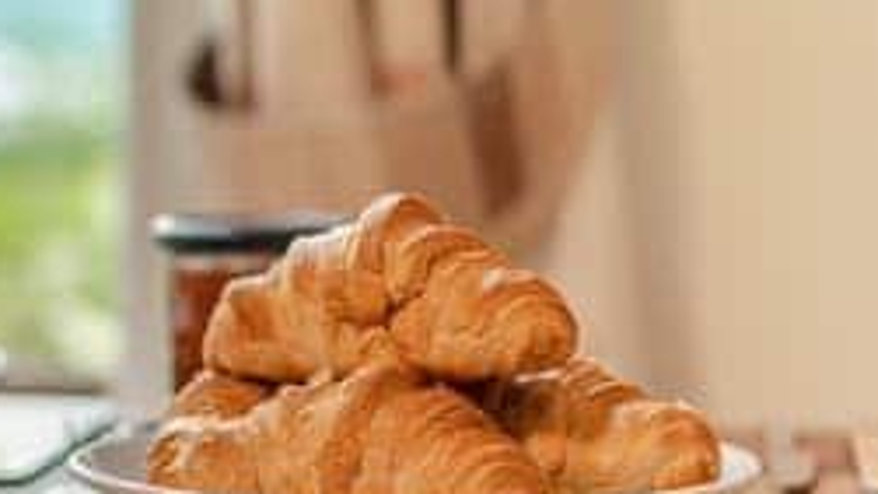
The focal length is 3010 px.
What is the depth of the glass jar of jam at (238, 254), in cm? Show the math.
Edges: (334, 216), (170, 392)
Physical span ≈ 11.9 cm
Span in pixels = √((334 - 170)² + (392 - 216)²) = 241 px
Distance from the camera = focal length × physical span / span in pixels = 3010 × 11.9 / 241 = 148.6 cm
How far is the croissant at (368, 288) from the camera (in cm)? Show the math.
Edges: (203, 339), (580, 342)
Physical span ≈ 14.6 cm
Span in pixels = √((580 - 203)² + (342 - 339)²) = 377 px
Distance from the camera = focal length × physical span / span in pixels = 3010 × 14.6 / 377 = 116.6 cm
